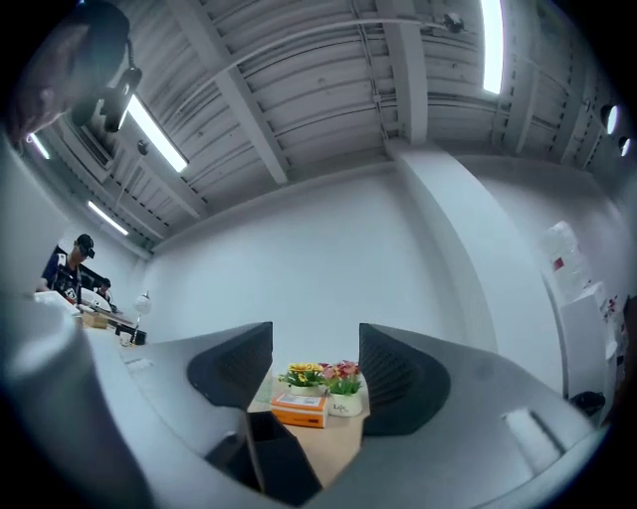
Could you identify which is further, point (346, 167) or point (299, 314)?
point (346, 167)

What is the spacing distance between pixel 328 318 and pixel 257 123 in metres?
1.873

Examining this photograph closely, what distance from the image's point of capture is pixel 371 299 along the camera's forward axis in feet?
2.985

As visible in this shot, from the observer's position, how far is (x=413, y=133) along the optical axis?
3.881ft

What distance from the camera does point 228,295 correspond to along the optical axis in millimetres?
1302

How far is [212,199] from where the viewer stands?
225.7 cm

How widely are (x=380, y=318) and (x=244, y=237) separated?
160.4 centimetres

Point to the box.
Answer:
(280,458)

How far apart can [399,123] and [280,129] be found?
143.6 centimetres

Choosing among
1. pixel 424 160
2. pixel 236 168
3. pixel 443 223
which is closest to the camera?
pixel 443 223

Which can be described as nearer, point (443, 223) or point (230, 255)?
point (443, 223)

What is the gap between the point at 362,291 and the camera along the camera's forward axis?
955mm

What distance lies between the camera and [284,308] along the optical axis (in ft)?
3.522

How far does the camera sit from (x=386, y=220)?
117.7cm

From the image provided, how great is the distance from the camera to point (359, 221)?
4.129 feet

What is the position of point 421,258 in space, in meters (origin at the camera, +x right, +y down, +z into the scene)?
(0.721, 0.046, 0.925)

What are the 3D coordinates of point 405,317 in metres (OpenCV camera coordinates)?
(0.524, 0.391, 0.783)

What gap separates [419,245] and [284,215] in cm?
133.6
